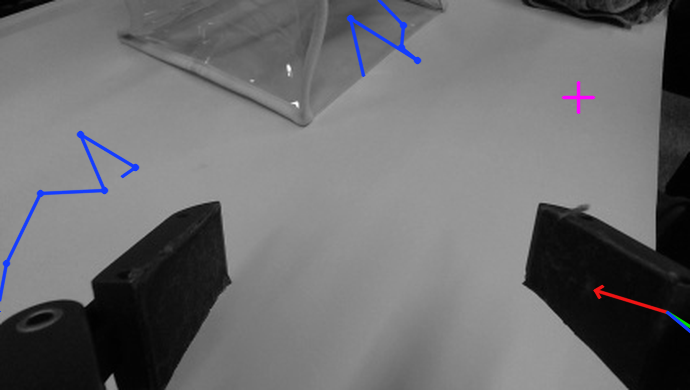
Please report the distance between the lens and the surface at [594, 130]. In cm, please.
26.6 centimeters.

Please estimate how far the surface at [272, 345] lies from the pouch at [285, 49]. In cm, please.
25.1 centimeters.

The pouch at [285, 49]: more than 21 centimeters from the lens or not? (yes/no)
Yes.

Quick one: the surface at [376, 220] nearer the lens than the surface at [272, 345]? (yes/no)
No.

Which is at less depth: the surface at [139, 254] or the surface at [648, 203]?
The surface at [139, 254].

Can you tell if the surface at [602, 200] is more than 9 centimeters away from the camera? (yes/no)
Yes.

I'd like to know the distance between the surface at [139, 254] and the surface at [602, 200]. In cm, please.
25.3 centimeters.

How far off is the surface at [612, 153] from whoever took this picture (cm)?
25.0 centimeters.

